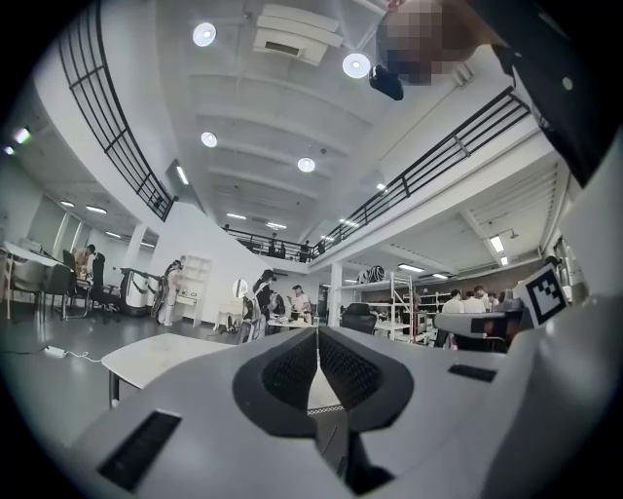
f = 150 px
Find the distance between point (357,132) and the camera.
Its depth is about 12.0 feet.
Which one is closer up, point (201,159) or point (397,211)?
Point (397,211) is in front.
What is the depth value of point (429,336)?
Maybe 7.9 feet.
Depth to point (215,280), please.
Point (215,280) sits about 12.1 feet away.
